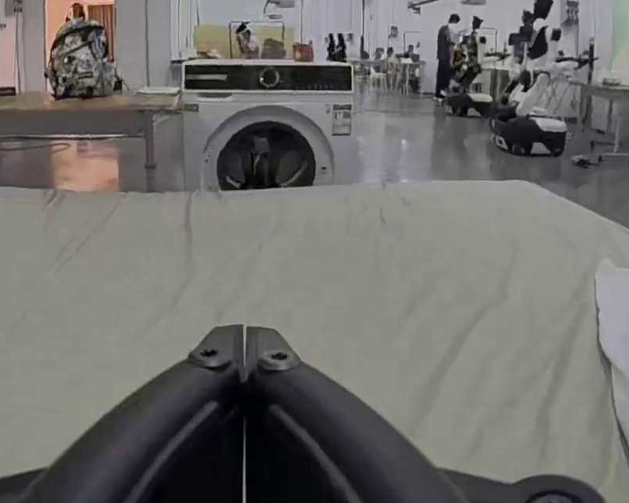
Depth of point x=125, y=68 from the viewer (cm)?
Estimated at 555.3 centimetres.
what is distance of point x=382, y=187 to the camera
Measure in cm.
98.1 centimetres from the camera.
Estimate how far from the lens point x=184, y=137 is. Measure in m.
Depth: 1.416 metres.
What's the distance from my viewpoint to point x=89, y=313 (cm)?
Looks like 47.7 centimetres.
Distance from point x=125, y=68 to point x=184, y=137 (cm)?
Estimated: 518.2 centimetres.
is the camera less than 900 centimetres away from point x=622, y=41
Yes.
